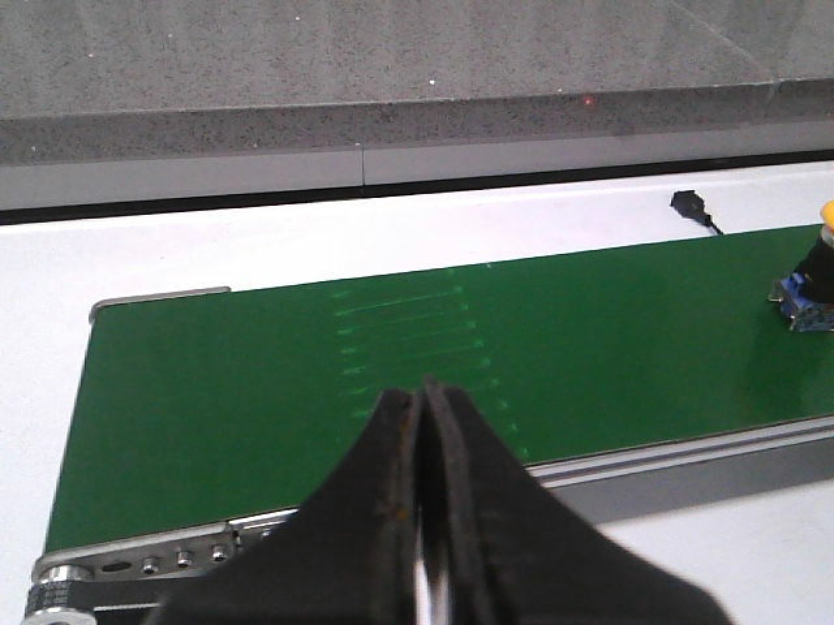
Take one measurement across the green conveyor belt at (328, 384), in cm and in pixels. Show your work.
Real span ≈ 39.5 cm
Edges: (72, 430), (772, 307)
Span in the image = √((772 − 72)² + (430 − 307)²) = 711 px
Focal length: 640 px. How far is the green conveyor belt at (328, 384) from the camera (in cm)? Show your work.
Depth = focal length × real span ÷ span in the image = 640 × 39.5 ÷ 711 = 35.6 cm
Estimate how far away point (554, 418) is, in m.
0.33
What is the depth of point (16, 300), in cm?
47.5
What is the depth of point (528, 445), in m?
0.32
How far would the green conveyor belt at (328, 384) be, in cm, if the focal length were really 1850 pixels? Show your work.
Depth = focal length × real span ÷ span in the image = 1850 × 39.5 ÷ 711 = 102.8 cm
